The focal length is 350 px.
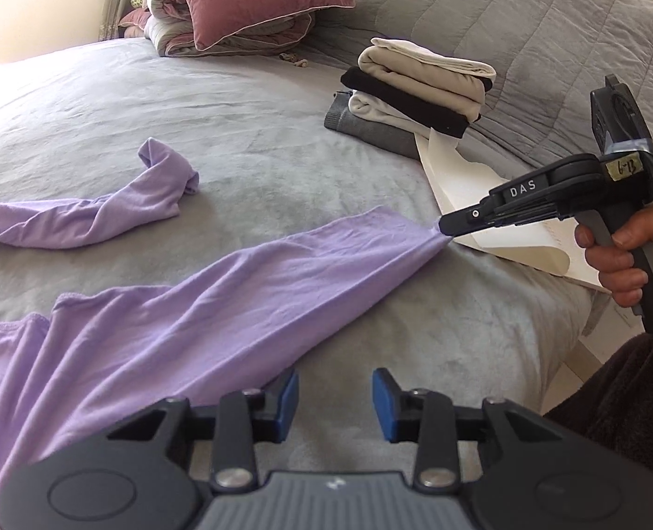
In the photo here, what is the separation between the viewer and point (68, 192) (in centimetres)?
24.8

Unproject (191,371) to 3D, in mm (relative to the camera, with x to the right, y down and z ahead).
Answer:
(-67, 52, 158)

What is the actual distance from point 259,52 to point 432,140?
75.9 centimetres

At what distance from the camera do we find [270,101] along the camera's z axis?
0.53 meters

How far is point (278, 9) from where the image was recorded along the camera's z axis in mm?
685

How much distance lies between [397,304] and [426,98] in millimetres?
353

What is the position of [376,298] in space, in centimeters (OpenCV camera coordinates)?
(3.2, 2.2, 22.4)

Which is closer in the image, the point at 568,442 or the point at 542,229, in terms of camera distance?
the point at 568,442

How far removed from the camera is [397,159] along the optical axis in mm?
474

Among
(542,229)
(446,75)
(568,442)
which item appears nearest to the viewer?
(568,442)

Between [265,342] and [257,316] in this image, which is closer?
[265,342]

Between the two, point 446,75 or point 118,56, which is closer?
point 446,75

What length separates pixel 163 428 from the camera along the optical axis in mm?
71

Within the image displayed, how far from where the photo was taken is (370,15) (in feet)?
2.68

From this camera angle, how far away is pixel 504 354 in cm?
21.9

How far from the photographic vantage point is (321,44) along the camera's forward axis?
3.169 ft

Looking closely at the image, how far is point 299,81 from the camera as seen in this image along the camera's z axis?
672mm

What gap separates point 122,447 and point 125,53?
1152mm

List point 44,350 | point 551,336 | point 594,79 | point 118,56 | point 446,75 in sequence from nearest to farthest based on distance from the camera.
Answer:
point 44,350
point 551,336
point 446,75
point 594,79
point 118,56

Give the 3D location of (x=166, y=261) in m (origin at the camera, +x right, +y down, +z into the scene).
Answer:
(-0.107, -0.004, 0.217)

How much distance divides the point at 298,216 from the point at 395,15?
0.84 m

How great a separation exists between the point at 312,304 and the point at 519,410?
0.14 metres

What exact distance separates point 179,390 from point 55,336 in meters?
0.08
